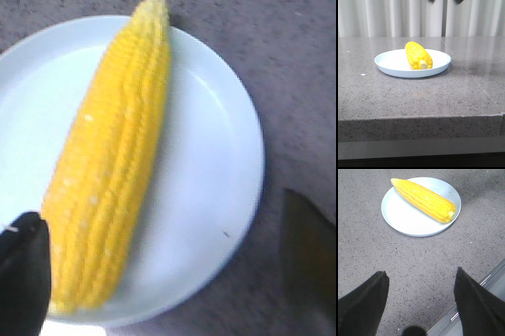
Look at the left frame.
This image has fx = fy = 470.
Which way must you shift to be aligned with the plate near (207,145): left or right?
Right.
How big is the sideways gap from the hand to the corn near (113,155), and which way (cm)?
Left by 2.6 centimetres.
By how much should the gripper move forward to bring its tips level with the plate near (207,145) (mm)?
156 millimetres.
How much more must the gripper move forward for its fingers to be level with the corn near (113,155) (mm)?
115 millimetres.
